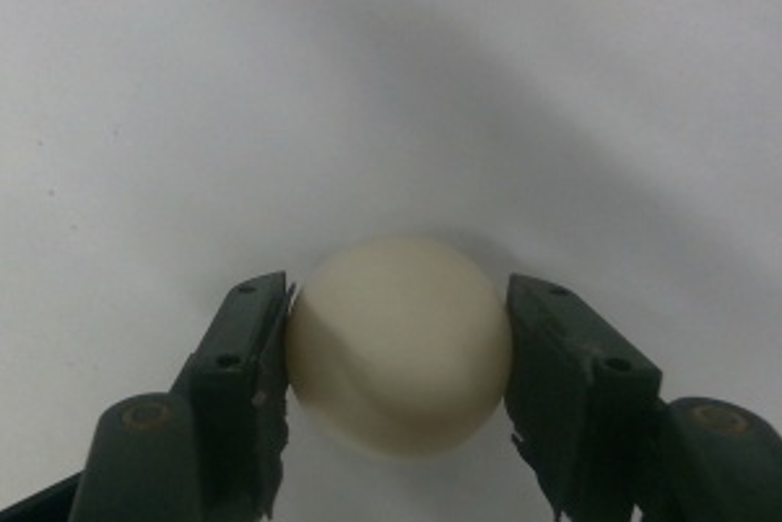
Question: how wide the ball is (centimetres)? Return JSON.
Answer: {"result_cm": 3.4}

